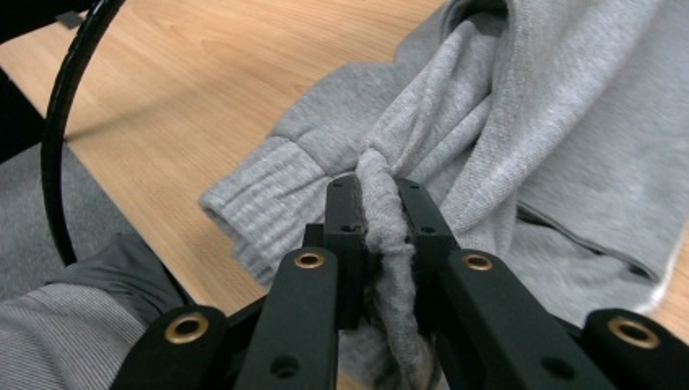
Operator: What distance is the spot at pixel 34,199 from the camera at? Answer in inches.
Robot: Approx. 42 inches
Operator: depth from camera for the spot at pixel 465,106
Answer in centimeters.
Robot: Approx. 15 centimeters
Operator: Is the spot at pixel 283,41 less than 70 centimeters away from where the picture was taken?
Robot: Yes
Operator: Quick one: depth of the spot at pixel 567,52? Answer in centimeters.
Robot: Approx. 14 centimeters
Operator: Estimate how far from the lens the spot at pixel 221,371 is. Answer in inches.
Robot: Approx. 2 inches
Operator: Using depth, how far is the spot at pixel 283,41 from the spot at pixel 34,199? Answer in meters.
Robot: Approx. 1.18 meters
